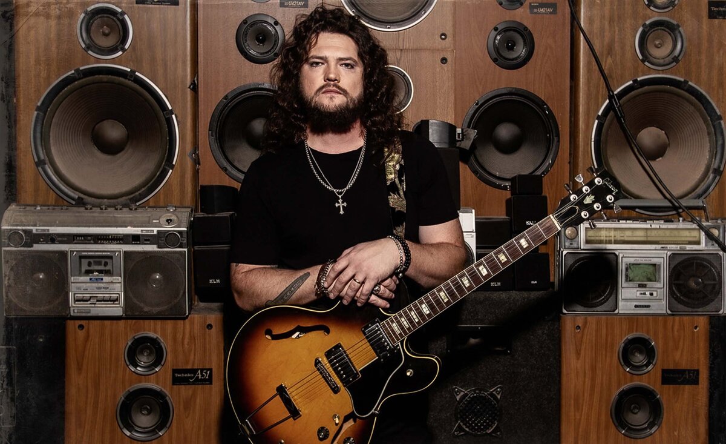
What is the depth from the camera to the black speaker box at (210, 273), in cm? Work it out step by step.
Edges: (210, 246), (210, 302)
Actual size across the view ~ 19.7 cm
Size in pixels = 302 - 246 = 56 px
Focal length ~ 610 px
Depth = focal length * actual size / size in pixels = 610 * 19.7 / 56 = 214.6 cm
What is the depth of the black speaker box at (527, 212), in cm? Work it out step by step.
Edges: (506, 214), (548, 214)
Actual size across the view ~ 15.4 cm
Size in pixels = 548 - 506 = 42 px
Depth = focal length * actual size / size in pixels = 610 * 15.4 / 42 = 223.7 cm
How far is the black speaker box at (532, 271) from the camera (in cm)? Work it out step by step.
Edges: (532, 251), (532, 291)
Actual size across the view ~ 14.1 cm
Size in pixels = 291 - 251 = 40 px
Depth = focal length * actual size / size in pixels = 610 * 14.1 / 40 = 215.0 cm
